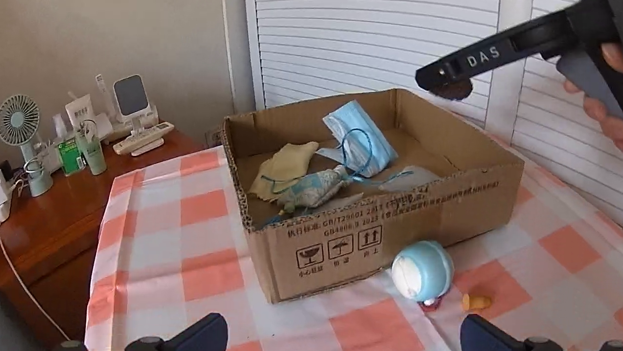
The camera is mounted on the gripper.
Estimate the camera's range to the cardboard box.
From the viewpoint of this photo, the cardboard box is 27.7 cm away.
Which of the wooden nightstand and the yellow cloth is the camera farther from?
From the camera's viewpoint, the farther of the wooden nightstand and the yellow cloth is the wooden nightstand.
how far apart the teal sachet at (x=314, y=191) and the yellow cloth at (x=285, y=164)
Measured in 3D, the distance from the teal sachet to the yellow cloth is 8.7 cm.
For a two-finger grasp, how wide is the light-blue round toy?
Edge to edge, the light-blue round toy spans 4.7 cm.
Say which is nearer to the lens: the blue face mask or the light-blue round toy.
Of the two, the blue face mask and the light-blue round toy, the one nearest the camera is the light-blue round toy.
